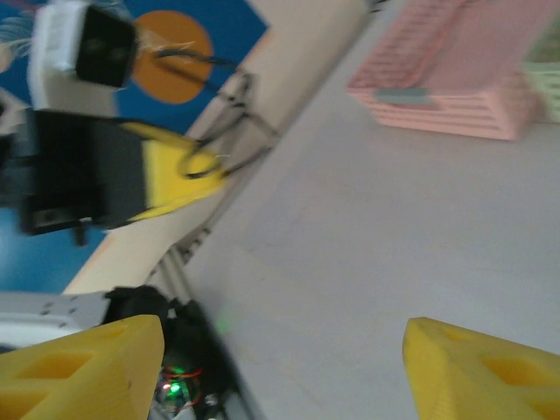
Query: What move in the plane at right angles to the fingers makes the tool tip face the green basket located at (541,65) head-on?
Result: right 20.8 cm, then up 5.3 cm
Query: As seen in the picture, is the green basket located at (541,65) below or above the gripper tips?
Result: above
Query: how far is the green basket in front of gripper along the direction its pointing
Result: 23.0 cm
